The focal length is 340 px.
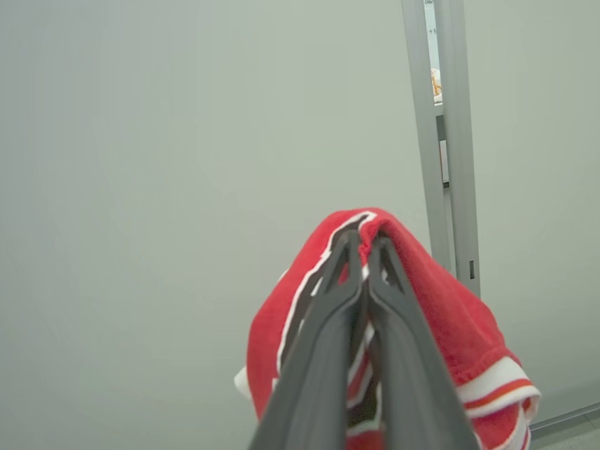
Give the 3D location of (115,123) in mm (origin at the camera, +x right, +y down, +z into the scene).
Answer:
(-234, -130, 464)

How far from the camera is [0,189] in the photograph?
1.591 ft

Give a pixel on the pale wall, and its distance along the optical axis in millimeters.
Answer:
(76, 193), 488 millimeters

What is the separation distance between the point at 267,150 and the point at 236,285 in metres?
0.21

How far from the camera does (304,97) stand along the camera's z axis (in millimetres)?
457

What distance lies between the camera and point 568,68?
17.40 inches

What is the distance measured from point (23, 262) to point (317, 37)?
1.661ft

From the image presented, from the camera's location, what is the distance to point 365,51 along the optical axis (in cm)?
44.2

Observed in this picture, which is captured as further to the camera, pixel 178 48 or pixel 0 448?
pixel 0 448

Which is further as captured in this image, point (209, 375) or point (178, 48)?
point (209, 375)

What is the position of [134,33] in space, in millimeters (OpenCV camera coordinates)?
(-201, -234, 436)

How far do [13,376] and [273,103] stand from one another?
57.7cm

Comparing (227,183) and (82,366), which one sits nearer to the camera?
(227,183)

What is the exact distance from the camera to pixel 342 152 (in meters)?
0.48

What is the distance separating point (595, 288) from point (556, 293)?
81 millimetres

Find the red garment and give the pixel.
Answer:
(461,325)

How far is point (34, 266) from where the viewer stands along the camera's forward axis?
51.6 centimetres

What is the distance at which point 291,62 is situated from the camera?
1.462 ft

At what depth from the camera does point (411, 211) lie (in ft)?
1.64
